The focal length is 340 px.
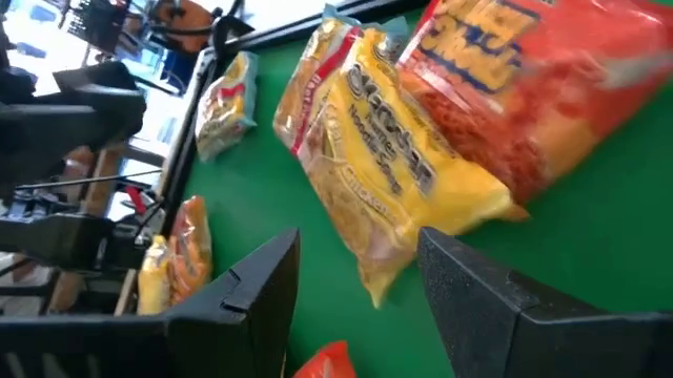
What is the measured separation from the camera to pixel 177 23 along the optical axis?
2.921m

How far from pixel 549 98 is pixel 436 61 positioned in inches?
2.79

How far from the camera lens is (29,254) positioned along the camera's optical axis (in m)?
0.464

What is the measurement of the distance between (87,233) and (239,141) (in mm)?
263

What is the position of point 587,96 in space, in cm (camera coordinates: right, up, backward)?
(10.9, 4.0, -14.6)

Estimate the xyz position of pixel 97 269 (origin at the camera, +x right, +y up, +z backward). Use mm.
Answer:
(-354, -121, -507)

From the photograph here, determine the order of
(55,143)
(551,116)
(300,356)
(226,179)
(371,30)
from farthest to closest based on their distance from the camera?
(226,179) → (300,356) → (371,30) → (55,143) → (551,116)

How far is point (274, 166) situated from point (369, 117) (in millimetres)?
203

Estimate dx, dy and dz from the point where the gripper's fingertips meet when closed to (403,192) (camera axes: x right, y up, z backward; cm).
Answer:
(2.7, 1.6, -7.9)

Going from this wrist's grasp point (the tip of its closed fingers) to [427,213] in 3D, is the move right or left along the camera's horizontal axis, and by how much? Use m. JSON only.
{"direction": "right", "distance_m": 0.037}

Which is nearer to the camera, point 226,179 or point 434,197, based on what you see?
point 434,197

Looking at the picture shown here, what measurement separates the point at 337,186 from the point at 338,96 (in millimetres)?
62

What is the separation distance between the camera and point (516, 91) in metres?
0.162

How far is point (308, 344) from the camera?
0.280 metres

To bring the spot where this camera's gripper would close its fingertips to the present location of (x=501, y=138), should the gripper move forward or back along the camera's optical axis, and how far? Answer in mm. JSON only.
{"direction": "forward", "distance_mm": 55}

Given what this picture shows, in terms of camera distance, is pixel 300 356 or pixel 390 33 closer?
pixel 390 33

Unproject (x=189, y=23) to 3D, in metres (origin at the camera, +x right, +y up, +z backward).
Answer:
(-1.255, 1.437, -2.956)

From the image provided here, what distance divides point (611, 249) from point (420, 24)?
17.0 centimetres

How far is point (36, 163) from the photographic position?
19.0 cm

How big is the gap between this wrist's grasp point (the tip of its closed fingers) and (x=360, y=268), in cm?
12.9

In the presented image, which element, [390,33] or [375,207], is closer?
[375,207]

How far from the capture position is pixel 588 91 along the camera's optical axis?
0.145m

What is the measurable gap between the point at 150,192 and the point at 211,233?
8.02 inches

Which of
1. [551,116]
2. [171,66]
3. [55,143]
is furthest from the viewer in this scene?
[171,66]

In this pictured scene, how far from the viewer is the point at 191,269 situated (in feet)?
1.319

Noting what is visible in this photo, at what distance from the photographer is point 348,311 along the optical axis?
0.258 meters

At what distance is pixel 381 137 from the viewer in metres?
0.202
